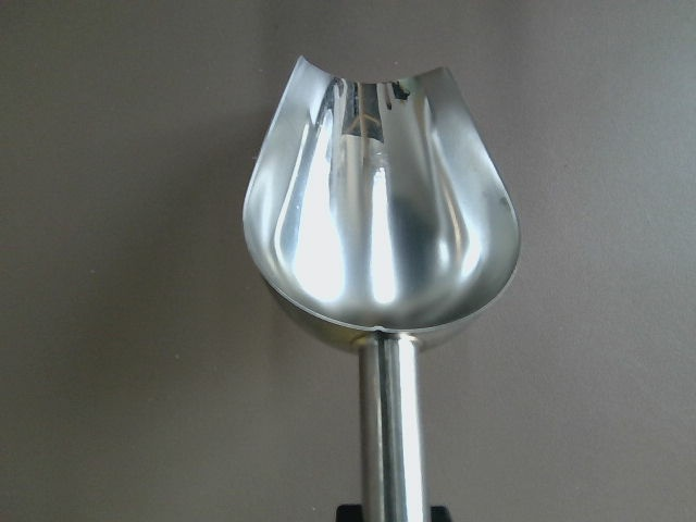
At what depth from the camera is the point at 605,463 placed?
24.7cm

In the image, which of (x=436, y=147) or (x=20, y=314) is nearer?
(x=436, y=147)

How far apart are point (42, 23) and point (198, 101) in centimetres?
9.6

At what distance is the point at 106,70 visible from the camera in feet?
0.876

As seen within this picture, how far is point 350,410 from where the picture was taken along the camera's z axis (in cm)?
25.0

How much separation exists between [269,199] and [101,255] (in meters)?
0.146

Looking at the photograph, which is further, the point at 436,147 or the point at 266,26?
the point at 266,26

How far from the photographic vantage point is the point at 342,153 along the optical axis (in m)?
0.178

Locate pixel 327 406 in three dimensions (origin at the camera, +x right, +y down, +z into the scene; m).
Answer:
(-0.011, 0.073, 0.250)

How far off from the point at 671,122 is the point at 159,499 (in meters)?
0.325

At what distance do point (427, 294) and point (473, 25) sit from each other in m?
0.190

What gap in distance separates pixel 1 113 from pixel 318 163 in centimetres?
20.1

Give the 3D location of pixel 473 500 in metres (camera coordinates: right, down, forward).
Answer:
(0.061, 0.118, 0.246)

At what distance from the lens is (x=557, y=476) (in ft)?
0.810

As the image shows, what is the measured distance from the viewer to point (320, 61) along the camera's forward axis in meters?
0.267

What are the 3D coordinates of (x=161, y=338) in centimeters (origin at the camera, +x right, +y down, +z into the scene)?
(-9.5, 4.0, 25.4)

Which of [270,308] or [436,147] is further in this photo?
[270,308]

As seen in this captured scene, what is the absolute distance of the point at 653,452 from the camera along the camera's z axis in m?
0.248

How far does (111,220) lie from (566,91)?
24.7 cm

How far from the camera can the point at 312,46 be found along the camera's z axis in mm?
268

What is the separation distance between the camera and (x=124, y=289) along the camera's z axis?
25.6 cm
